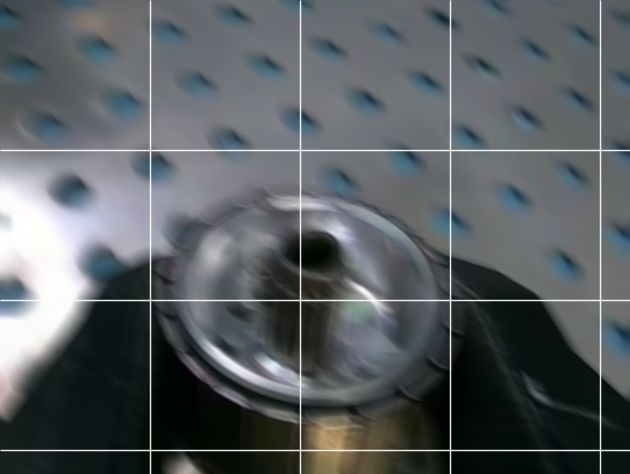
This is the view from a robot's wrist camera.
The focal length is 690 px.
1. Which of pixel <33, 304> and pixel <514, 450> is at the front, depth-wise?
Pixel <514, 450>
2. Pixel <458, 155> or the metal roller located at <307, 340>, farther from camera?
Pixel <458, 155>
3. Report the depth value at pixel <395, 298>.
8.7 centimeters
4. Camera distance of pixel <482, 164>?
14.3 centimeters
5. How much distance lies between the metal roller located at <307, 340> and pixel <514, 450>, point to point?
2.4 centimeters
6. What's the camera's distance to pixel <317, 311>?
7.8 centimeters
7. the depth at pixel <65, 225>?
11.5 centimeters
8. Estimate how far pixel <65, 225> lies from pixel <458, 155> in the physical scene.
7.9 centimeters
